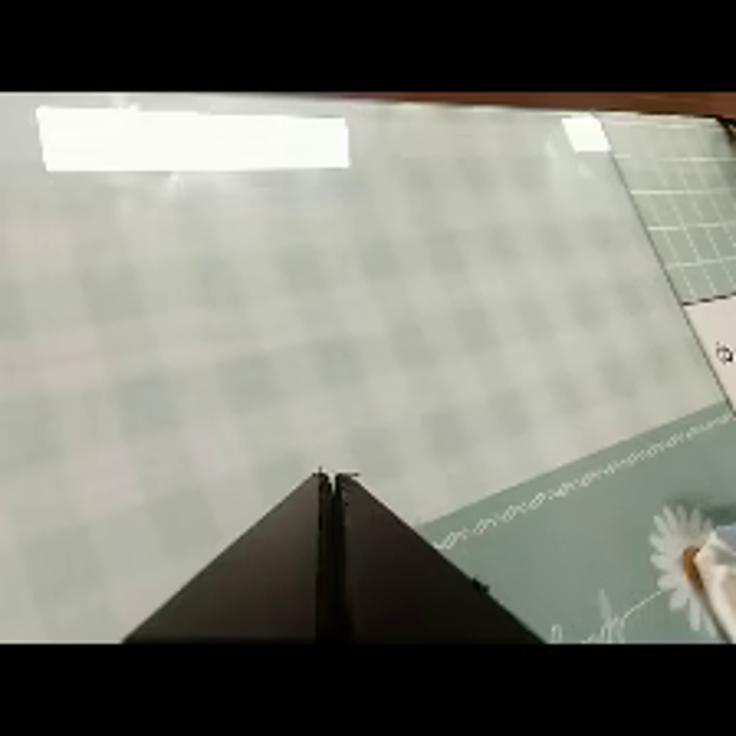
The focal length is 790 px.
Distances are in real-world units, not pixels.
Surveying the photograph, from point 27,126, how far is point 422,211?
32.0cm

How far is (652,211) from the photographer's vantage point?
2.859 ft

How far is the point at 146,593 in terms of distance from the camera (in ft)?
1.499

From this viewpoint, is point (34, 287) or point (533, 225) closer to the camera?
point (34, 287)

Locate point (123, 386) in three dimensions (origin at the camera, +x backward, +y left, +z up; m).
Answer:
(-0.490, 0.136, -0.003)

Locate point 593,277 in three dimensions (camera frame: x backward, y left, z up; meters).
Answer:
(-0.773, -0.245, 0.101)

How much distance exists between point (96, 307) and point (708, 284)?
0.681 m

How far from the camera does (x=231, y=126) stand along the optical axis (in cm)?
60.5

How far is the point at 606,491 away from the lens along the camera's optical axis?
2.227ft

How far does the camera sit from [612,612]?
0.633 meters

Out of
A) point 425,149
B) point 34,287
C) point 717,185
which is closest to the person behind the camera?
point 34,287

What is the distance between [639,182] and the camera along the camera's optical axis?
87.8cm

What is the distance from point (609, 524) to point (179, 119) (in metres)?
0.475

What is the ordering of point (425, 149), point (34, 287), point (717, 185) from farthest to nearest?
1. point (717, 185)
2. point (425, 149)
3. point (34, 287)

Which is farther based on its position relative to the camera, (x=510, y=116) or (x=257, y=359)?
(x=510, y=116)

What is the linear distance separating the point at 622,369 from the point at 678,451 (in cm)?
9.5

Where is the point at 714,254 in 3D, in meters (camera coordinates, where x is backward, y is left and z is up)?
(-0.906, -0.426, 0.145)

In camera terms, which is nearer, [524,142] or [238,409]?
[238,409]

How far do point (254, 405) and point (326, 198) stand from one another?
0.195 metres

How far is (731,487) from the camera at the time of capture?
0.769 meters

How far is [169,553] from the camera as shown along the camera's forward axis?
0.471 m

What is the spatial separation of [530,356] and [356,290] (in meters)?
0.178

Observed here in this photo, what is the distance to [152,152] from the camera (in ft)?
1.832
